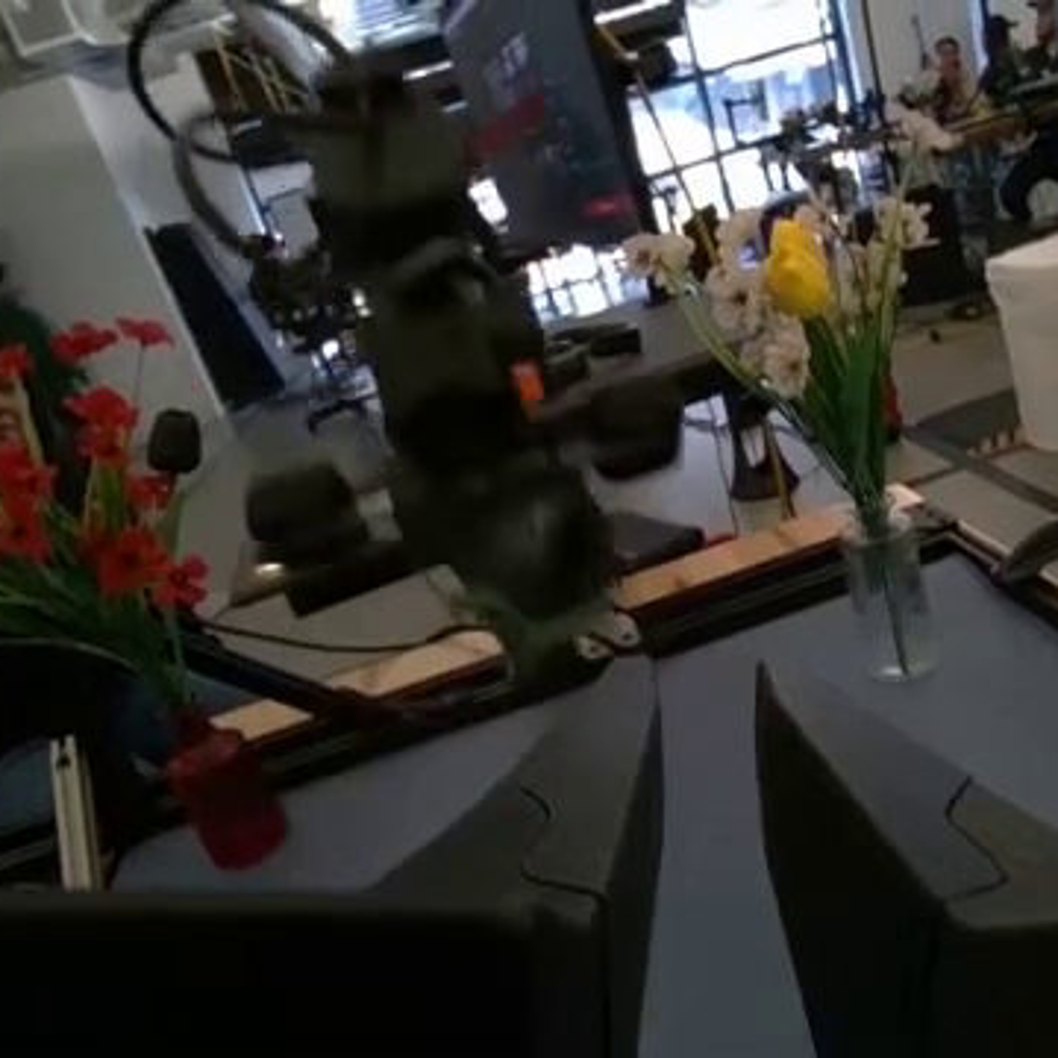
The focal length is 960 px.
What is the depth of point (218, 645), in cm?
75.2
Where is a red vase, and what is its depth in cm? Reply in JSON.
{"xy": [218, 780], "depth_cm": 68.4}
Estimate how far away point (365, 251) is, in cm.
35.5
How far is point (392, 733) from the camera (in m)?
0.793
